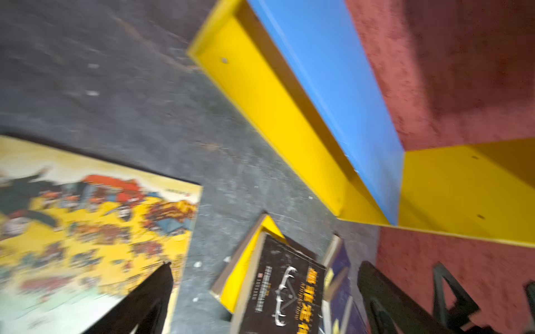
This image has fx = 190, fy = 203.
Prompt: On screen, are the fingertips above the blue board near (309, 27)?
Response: No

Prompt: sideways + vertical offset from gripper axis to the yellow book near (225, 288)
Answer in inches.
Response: Left: 2.1 in and down: 7.0 in

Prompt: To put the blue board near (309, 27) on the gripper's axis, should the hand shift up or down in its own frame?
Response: Up

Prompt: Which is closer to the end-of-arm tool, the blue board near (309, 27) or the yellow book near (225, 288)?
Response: The yellow book

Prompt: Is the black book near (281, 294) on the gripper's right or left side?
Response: Right

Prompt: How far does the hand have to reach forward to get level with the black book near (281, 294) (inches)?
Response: Roughly 5.4 in

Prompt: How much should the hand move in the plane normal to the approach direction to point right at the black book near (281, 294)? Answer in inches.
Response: Right: 1.2 in and down: 9.6 in

